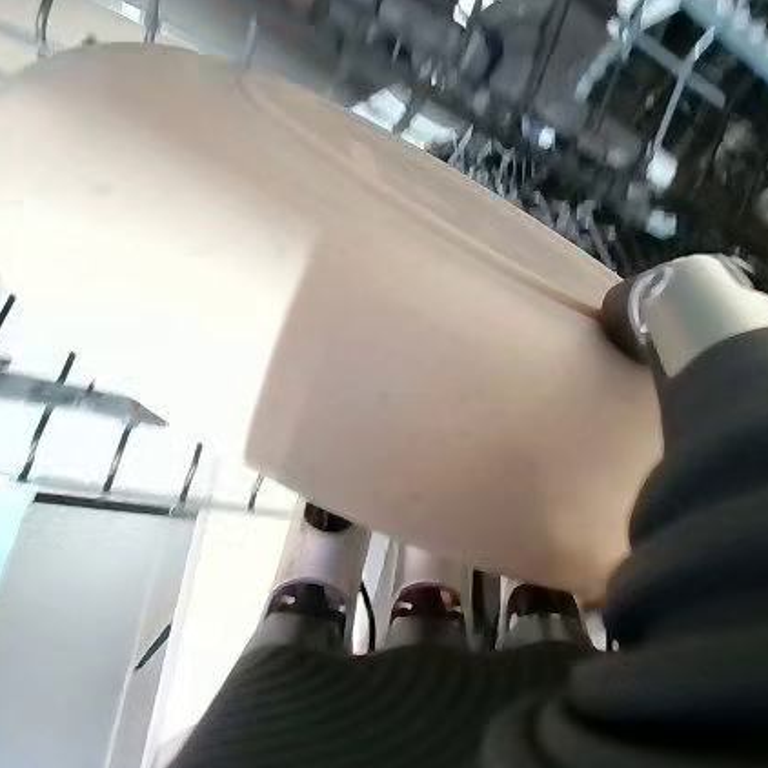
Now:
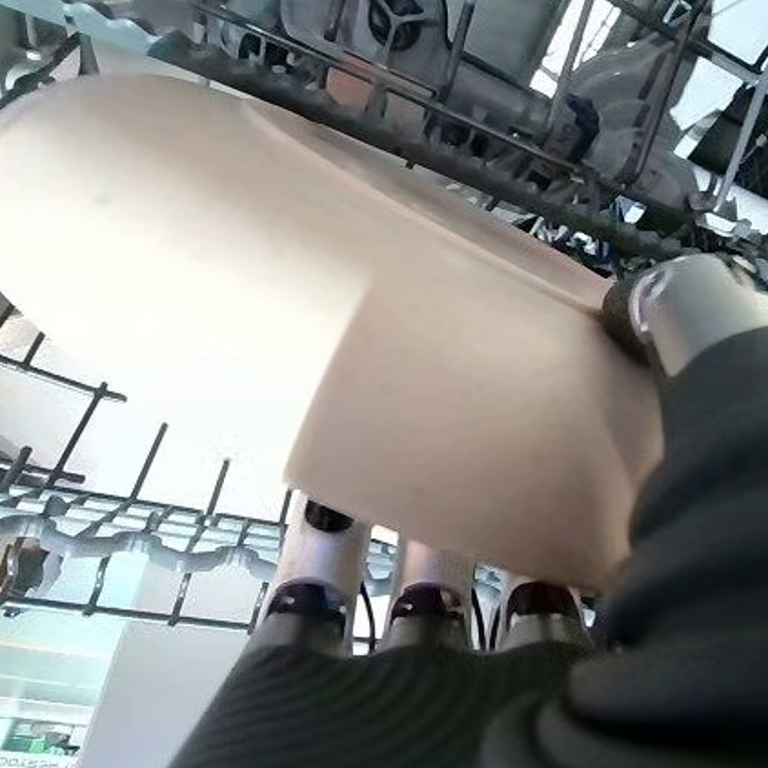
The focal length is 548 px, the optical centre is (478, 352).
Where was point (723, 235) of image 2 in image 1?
[598, 157]
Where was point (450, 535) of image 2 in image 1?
moved
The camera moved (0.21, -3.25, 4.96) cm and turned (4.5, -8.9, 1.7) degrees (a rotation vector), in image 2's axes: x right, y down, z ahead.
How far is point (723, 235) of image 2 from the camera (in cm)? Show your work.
Same point in image 1: (598, 157)
Lens distortion: small
Without the rotation = (598, 157) rotated by (-4.5, 8.9, -1.7) degrees = (681, 192)
Disparity in y = 192 - 235 = -43 px
Pixels from centre = 192 - 352 = -160 px
Depth = (focal length × move down - pixels from centre × move ahead) / disparity = (548 × (-3.25) - (-160) × 4.96) / (-43) = (-1781 - (-793.6)) / (-43) = -987.4 / (-43) = 23.0 cm
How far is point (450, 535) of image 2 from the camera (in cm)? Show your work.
Same point in image 1: it moved, so can't triangulate
Depth by eye ≈ 9.5 cm
